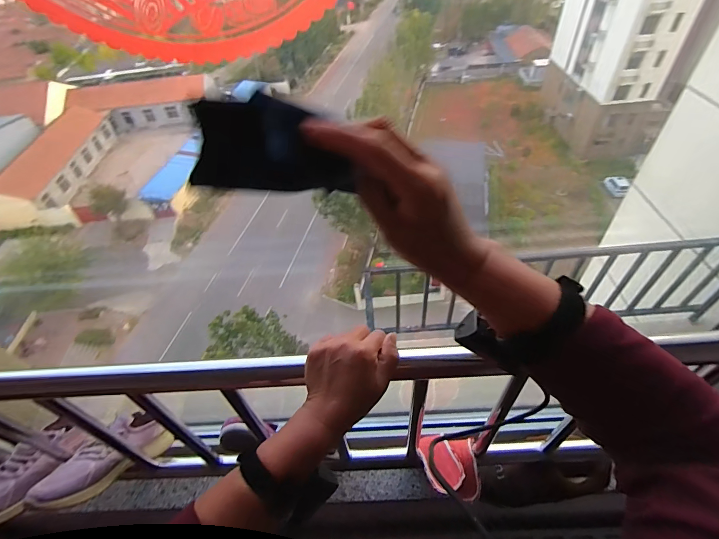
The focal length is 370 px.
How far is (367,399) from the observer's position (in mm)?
404

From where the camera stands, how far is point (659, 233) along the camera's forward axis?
58.7cm

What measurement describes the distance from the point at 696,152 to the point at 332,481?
0.685 meters

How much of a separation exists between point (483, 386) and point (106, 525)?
84.8cm

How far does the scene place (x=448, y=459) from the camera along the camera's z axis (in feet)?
2.225

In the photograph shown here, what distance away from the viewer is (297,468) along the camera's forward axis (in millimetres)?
381

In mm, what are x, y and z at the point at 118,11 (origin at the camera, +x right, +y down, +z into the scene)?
(-163, -175, 253)

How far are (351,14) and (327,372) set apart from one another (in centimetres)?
32.5

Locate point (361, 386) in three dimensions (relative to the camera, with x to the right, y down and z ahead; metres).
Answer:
(0.002, 0.126, 0.399)

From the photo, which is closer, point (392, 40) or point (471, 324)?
point (392, 40)

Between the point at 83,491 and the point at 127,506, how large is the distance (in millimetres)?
246

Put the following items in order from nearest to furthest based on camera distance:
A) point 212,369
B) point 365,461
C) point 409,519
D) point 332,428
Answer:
1. point 332,428
2. point 212,369
3. point 365,461
4. point 409,519

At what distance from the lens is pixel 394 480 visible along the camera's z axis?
784mm

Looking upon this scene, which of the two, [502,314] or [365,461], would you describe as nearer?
[502,314]

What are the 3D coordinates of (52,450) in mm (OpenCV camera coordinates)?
(-565, 333, 689)

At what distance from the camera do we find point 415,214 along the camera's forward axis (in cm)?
26.0

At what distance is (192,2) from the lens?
252 millimetres

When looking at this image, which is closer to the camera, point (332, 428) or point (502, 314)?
point (502, 314)

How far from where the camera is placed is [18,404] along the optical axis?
101.6 cm

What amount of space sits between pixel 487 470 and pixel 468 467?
8.9cm

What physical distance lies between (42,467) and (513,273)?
0.858 m

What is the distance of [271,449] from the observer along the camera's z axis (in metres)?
0.383

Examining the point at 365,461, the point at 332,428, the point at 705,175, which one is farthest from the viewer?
the point at 365,461
